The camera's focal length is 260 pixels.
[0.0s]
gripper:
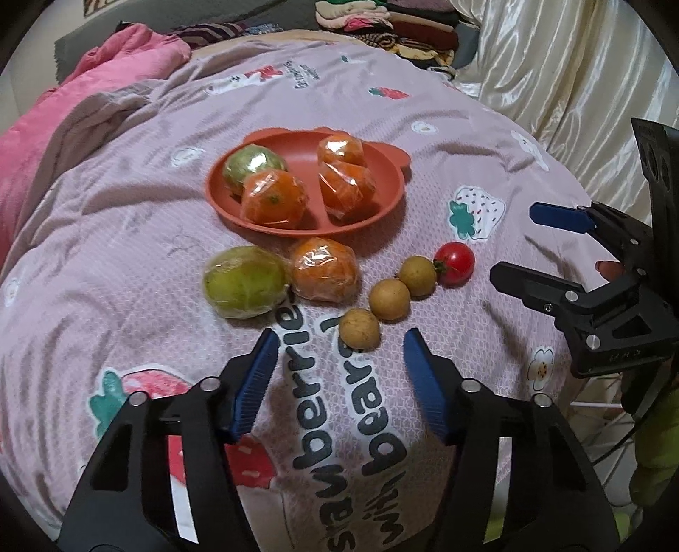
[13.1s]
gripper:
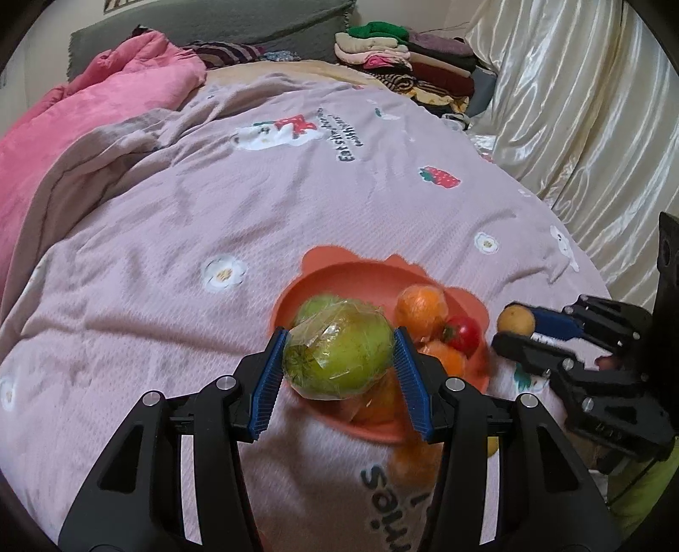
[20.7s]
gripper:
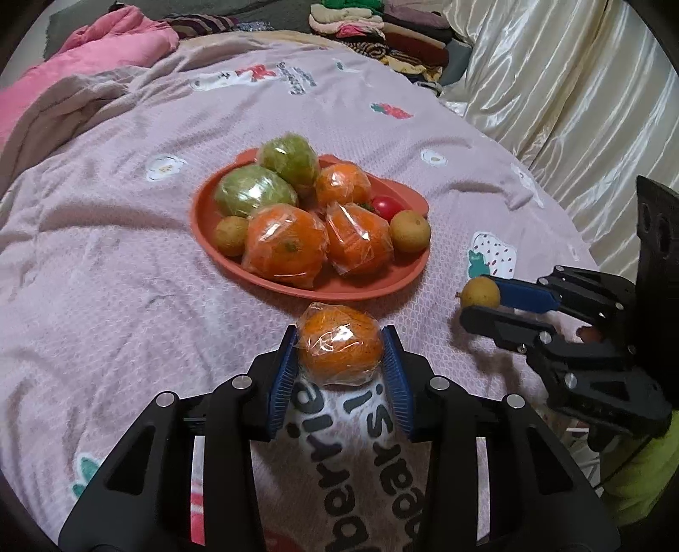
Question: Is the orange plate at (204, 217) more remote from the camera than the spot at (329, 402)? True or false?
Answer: True.

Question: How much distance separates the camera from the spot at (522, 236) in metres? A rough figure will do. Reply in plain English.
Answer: It's about 0.24 m away.

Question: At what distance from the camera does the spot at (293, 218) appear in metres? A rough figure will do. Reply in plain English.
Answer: Depth: 0.12 m.

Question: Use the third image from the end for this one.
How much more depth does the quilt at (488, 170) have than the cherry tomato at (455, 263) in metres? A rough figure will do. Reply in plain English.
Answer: The gap is 0.09 m.

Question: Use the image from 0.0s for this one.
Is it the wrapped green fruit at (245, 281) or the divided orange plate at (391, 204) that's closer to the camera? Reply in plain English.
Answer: That would be the wrapped green fruit.

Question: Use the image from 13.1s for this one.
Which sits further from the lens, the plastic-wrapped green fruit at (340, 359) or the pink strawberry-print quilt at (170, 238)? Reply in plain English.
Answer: Looks like the pink strawberry-print quilt.

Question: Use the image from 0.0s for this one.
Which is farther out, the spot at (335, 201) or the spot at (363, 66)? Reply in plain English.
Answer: the spot at (363, 66)

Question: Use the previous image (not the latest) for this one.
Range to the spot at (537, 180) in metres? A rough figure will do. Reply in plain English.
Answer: That's 1.07 m.

